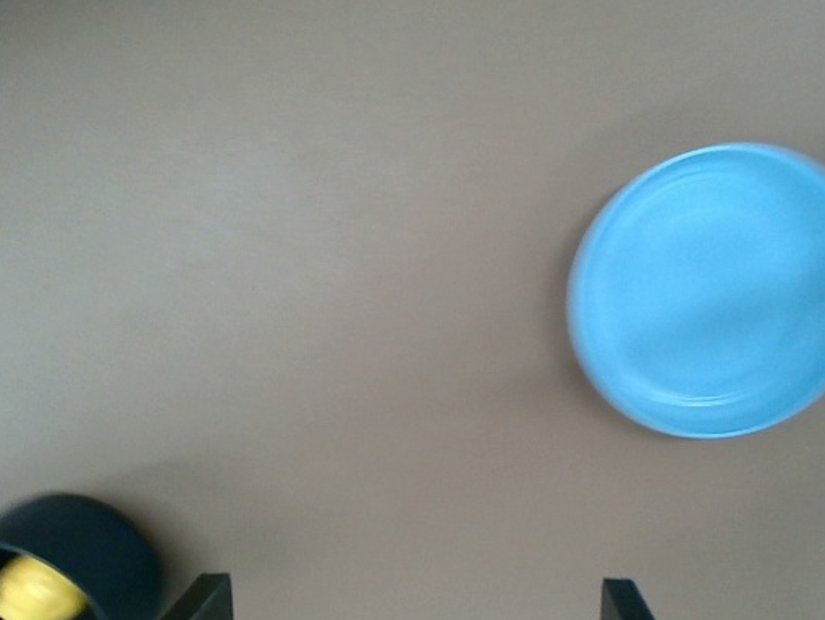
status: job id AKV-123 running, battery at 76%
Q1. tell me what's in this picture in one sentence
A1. a light blue plate sits on a plain grey-beige surface, with a dark cup-like container holding something yellow in the lower left corner and two dark gripper tips at the bottom edge.

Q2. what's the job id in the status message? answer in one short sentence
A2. the job id is AKV-123.

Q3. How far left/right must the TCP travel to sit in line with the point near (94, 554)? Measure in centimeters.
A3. left by 26.3 centimetres

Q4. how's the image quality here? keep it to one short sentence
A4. it's a bit soft and blurry, with fairly dim, uneven lighting.

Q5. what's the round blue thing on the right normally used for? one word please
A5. serving

